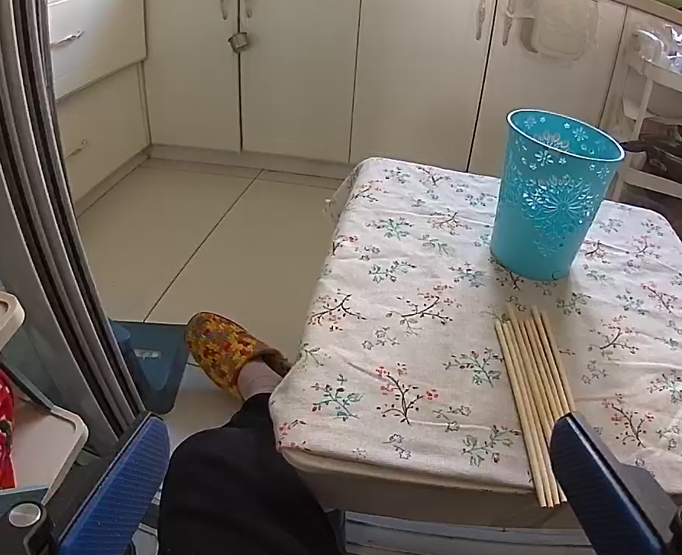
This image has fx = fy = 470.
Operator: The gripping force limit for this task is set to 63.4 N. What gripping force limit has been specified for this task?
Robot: The specified gripping force limit is 63.4 N.
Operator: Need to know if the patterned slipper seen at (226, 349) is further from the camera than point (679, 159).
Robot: No
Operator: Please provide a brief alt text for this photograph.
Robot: A gripper's view of a turquoise container and several thin sticks on a cloth-covered table.
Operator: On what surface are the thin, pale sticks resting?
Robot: A table with a floral cloth.
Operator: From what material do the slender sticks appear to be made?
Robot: The slender sticks appear to be made of wood.
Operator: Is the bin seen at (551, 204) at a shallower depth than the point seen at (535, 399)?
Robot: No
